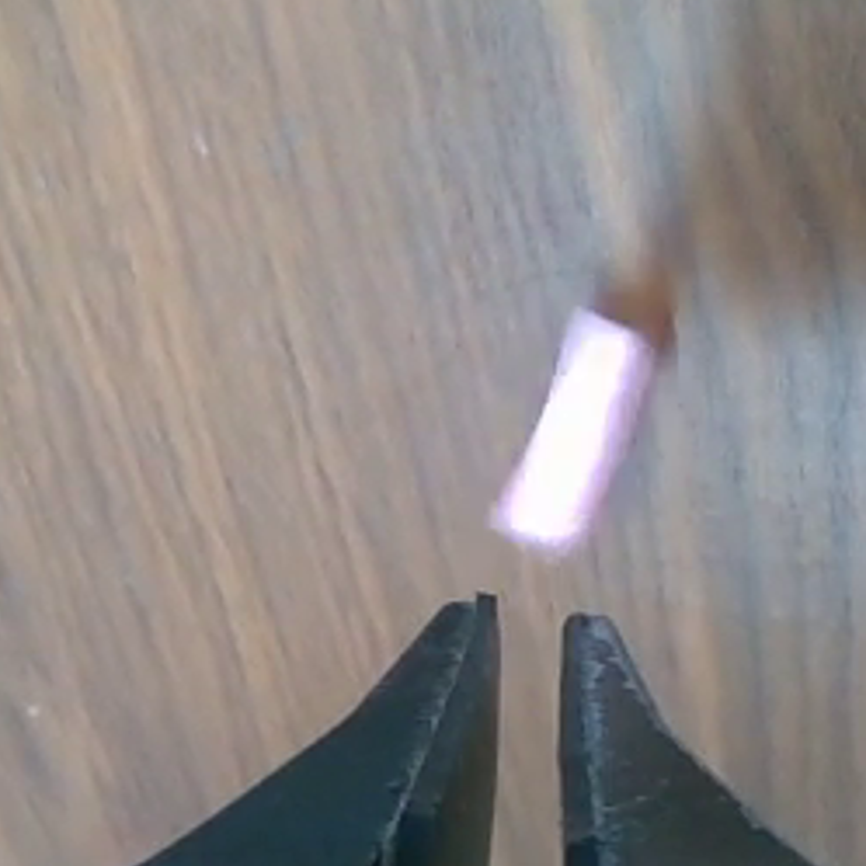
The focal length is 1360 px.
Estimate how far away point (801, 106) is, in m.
0.169
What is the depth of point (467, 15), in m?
0.176
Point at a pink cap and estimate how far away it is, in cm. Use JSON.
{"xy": [547, 509], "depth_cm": 19.8}
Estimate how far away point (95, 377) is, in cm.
22.5
